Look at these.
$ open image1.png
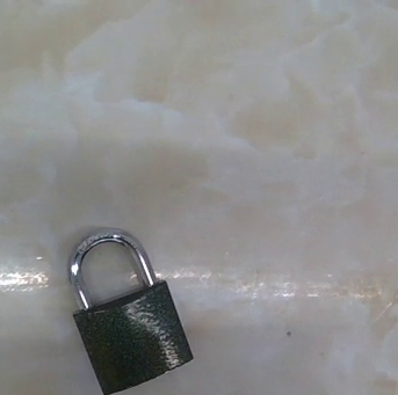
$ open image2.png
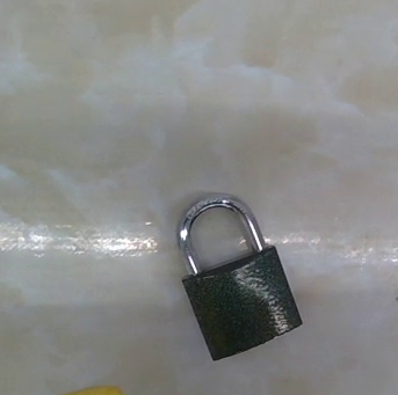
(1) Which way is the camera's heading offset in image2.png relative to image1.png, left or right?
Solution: Left
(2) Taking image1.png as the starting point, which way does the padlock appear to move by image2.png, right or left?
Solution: Right
